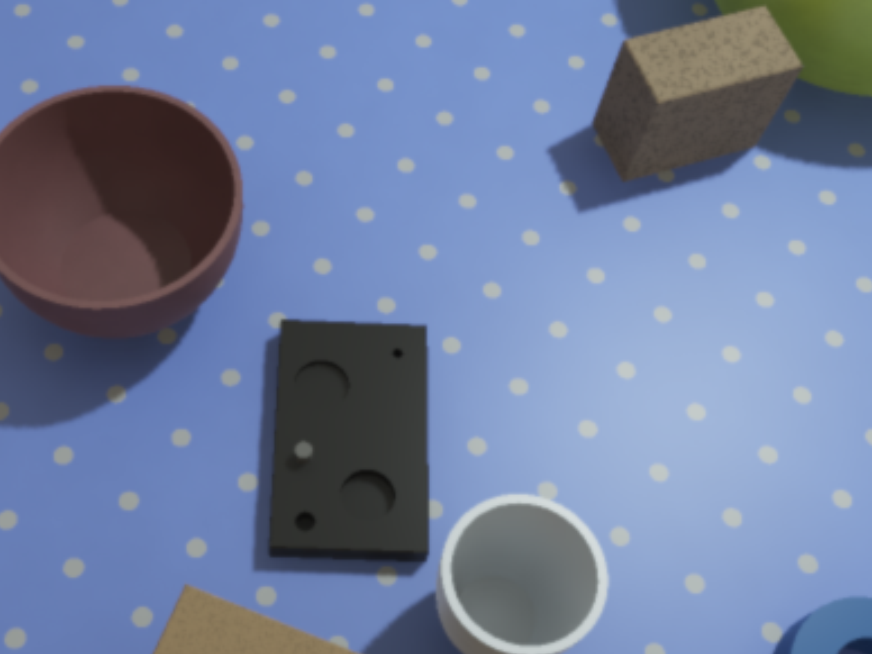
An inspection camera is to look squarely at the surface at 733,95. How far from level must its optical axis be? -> approximately 1°
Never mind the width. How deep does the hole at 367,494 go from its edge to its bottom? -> approximately 6 millimeters
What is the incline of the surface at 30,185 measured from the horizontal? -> approximately 70°
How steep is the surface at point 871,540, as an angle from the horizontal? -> approximately 0°
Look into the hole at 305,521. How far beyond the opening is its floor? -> approximately 8 millimeters
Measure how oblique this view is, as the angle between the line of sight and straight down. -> approximately 30°
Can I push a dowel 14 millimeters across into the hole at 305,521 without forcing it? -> no
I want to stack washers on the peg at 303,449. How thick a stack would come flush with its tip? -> approximately 7 millimeters
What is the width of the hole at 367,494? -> approximately 21 millimeters
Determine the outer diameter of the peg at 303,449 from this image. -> approximately 7 millimeters
